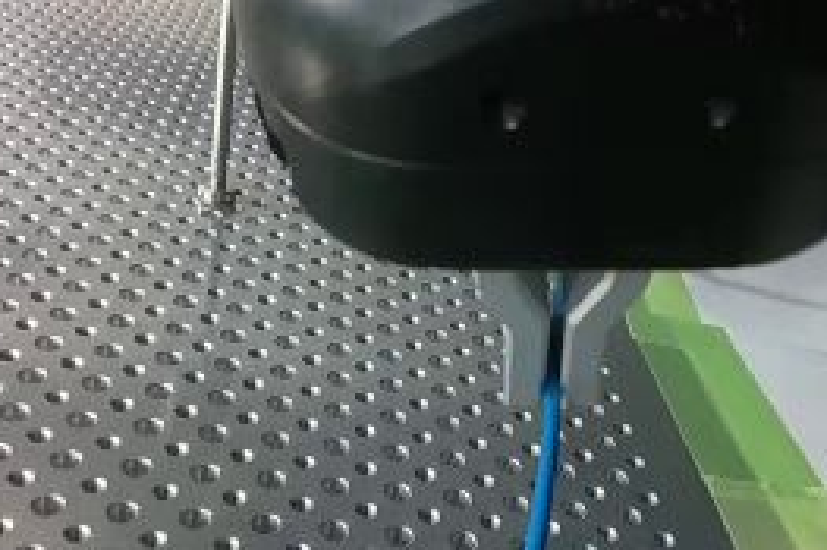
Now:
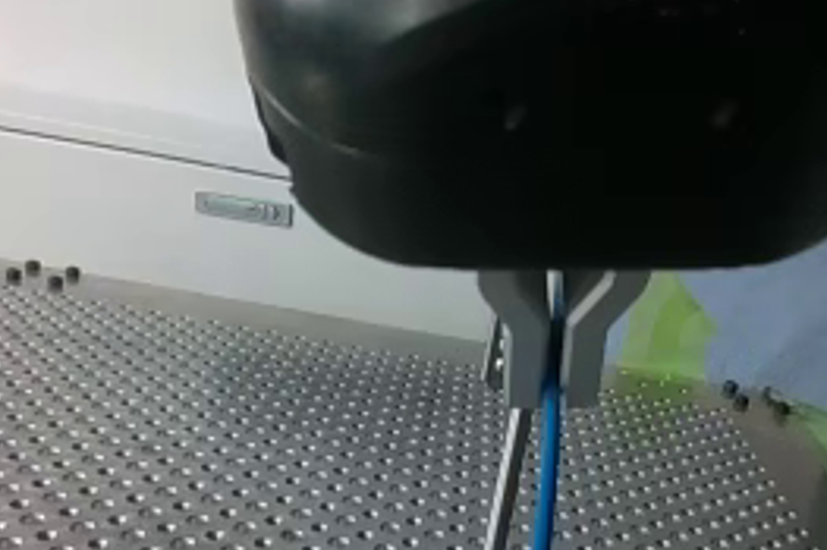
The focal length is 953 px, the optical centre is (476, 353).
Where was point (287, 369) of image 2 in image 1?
[75, 8]
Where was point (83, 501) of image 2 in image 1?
out of view
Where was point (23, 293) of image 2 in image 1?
out of view
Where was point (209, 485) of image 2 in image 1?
out of view
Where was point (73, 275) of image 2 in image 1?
out of view
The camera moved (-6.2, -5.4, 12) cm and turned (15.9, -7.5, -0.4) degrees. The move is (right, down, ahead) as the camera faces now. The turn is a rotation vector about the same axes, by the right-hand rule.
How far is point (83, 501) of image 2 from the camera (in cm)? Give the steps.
Match in image 1: out of view, so can't triangulate
Estimated depth ≈ 40.4 cm
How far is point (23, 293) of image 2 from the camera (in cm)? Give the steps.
Match in image 1: out of view, so can't triangulate
Estimated depth ≈ 64.7 cm
